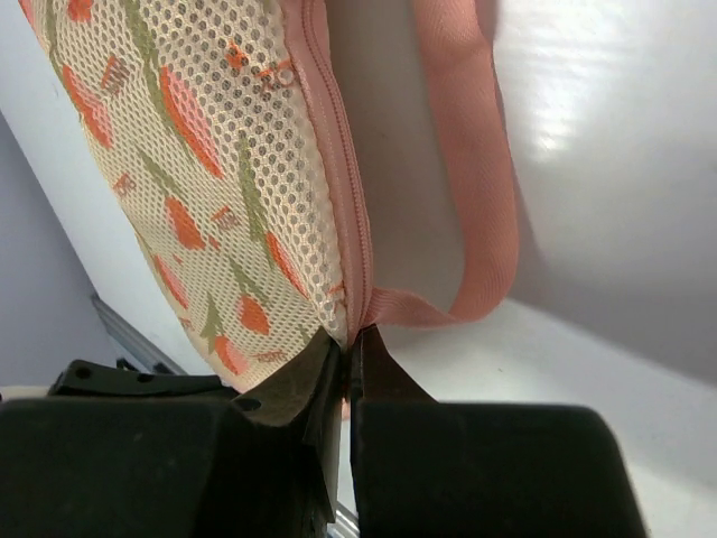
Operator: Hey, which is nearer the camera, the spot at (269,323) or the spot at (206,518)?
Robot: The spot at (206,518).
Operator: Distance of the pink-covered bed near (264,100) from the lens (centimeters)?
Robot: Not found.
